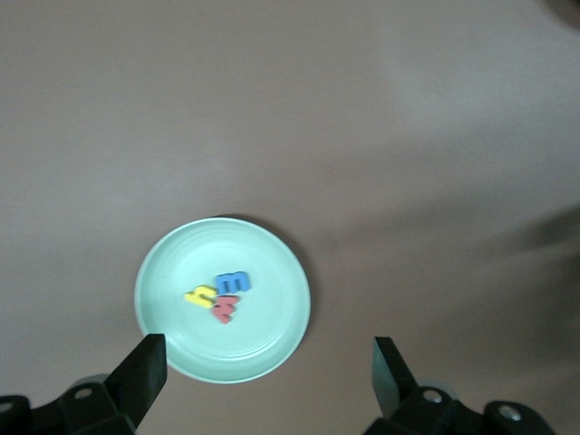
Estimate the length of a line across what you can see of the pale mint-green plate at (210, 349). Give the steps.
Physical span ~ 20.1 cm
Edge pixels: (168, 233), (278, 366)
Span in pixels = sqrt((278 - 168)**2 + (366 - 233)**2) = 173 px
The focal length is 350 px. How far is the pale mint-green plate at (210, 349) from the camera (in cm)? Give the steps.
Depth = focal length * physical span / span in pixels = 350 * 20.1 / 173 = 40.7 cm
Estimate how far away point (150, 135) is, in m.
0.40
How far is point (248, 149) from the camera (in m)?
0.40
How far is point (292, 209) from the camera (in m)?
0.41
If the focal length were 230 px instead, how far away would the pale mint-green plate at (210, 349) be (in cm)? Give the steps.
Depth = focal length * physical span / span in pixels = 230 * 20.1 / 173 = 26.7 cm
